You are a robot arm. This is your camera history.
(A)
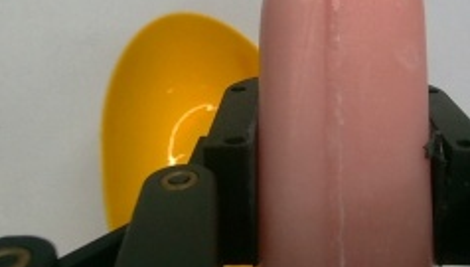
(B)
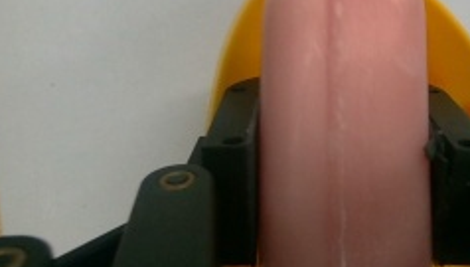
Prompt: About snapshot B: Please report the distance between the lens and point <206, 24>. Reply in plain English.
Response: Point <206, 24> sits about 6.0in away.

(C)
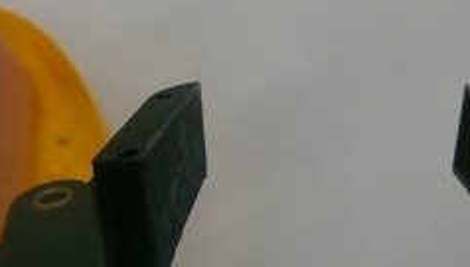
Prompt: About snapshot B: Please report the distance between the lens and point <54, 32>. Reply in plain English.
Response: The depth is 6.1in.

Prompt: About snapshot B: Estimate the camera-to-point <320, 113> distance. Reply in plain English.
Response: About 3.1in from the camera.

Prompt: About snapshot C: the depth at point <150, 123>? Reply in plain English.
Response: Depth: 3.6in.

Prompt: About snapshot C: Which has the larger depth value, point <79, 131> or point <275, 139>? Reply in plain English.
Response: Point <275, 139> sits farther back.

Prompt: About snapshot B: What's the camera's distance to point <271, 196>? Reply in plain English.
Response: Point <271, 196> sits about 3.2in away.

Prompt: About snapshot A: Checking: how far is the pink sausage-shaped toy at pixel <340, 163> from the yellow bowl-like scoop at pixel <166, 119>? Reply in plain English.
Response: About 4.4in.

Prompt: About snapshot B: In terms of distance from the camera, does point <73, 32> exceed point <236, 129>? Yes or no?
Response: Yes.

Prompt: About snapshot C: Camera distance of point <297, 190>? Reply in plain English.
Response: It's about 8.0in away.

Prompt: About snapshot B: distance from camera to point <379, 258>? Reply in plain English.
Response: The depth is 2.9in.

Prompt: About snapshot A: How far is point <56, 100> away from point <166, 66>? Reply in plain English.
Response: Best guess: 2.7in.

